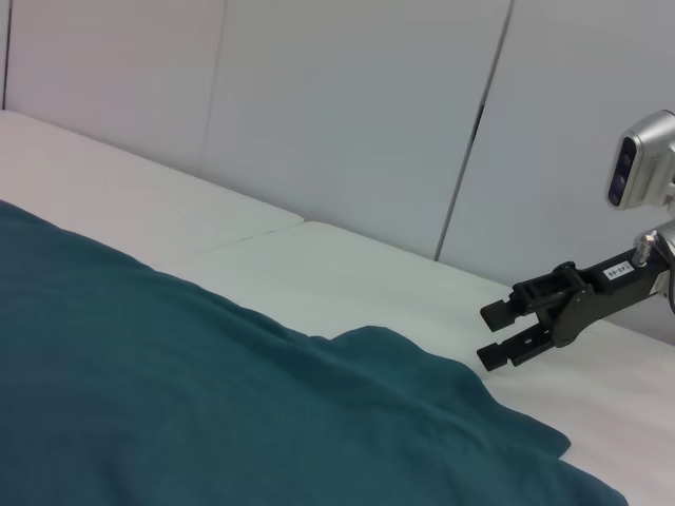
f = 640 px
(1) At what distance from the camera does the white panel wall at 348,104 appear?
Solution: It's 86.1 cm away.
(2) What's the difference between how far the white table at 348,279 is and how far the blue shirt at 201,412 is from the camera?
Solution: 30.4 cm.
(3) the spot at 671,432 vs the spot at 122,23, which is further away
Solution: The spot at 122,23 is deeper.
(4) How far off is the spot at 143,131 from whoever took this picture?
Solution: Looks like 100.6 cm.
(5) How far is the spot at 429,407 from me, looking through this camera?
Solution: Roughly 44.7 cm from the viewpoint.
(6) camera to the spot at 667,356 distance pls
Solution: It's roughly 70.1 cm from the lens.
